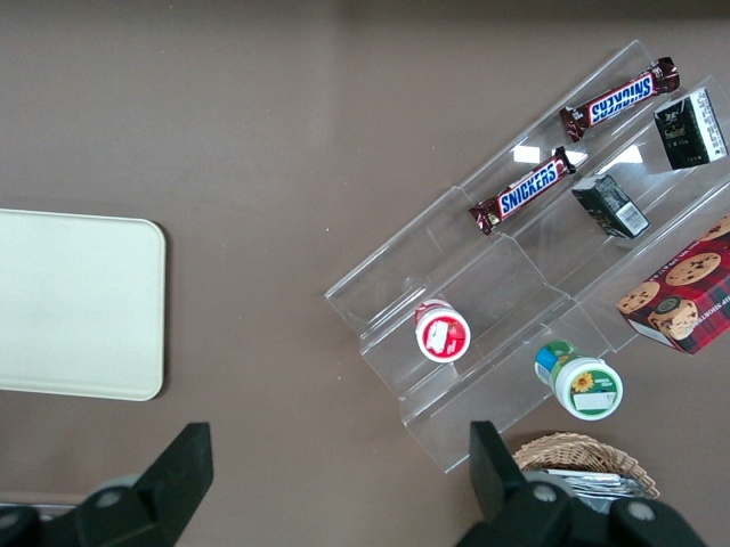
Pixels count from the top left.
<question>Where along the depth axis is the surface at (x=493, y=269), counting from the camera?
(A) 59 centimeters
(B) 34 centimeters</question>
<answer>A</answer>
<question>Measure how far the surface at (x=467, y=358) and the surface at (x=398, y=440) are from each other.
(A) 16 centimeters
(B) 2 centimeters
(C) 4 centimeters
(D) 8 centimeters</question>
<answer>A</answer>
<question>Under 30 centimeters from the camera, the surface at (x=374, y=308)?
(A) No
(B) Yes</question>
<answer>A</answer>
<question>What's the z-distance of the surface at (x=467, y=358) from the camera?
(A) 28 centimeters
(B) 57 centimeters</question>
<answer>B</answer>
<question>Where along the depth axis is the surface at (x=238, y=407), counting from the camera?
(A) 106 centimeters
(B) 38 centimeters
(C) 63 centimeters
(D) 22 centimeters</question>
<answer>C</answer>
